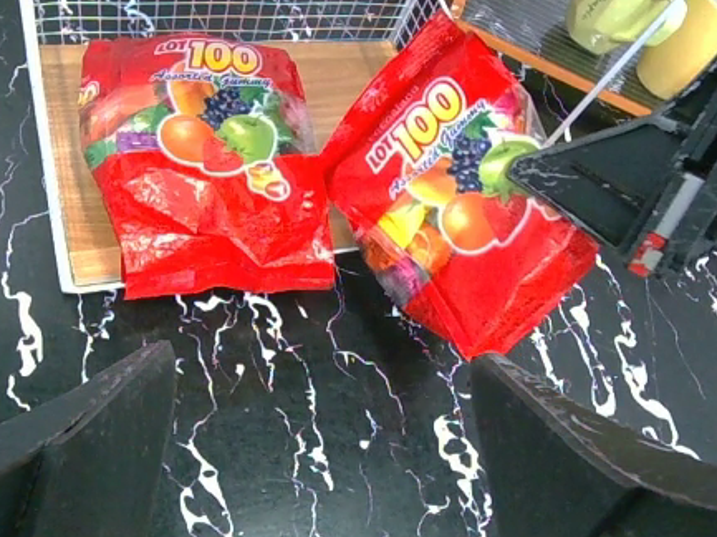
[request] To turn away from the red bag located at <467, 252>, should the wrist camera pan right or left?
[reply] Left.
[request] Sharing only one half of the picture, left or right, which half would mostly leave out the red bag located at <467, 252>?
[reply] Left.
